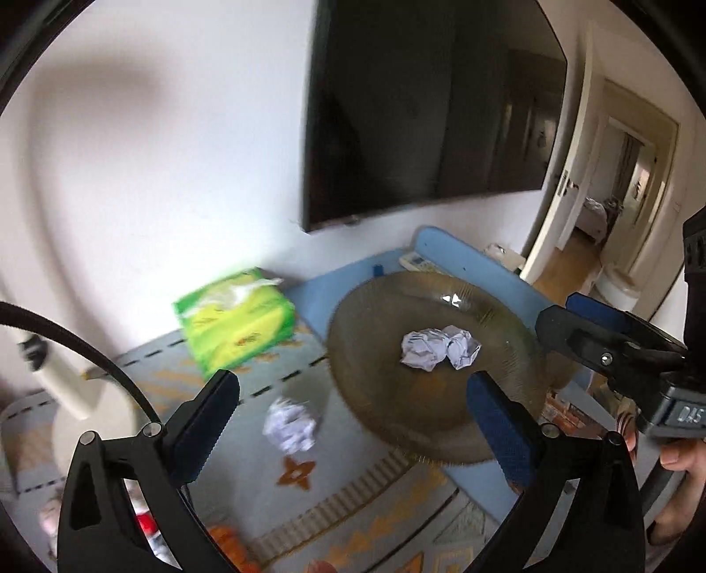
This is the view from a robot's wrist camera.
<question>Looking at this photo, what's the depth of the mat at pixel (247, 445)? [meters] No need to be exact. Leave out the unit.</question>
<answer>0.24</answer>
<question>What's the depth to the spot at (490, 411)? [meters] No need to be exact. Leave out the unit.</question>
<answer>0.08</answer>
<question>Compute the depth of the spot at (250, 389) in camera coordinates. [meters] No need to be exact. Leave out the unit.</question>
<answer>0.29</answer>
<question>Now determine: the spot at (220, 217) or the spot at (329, 231), which is farther from the camera?</question>
<answer>spot at (329, 231)</answer>
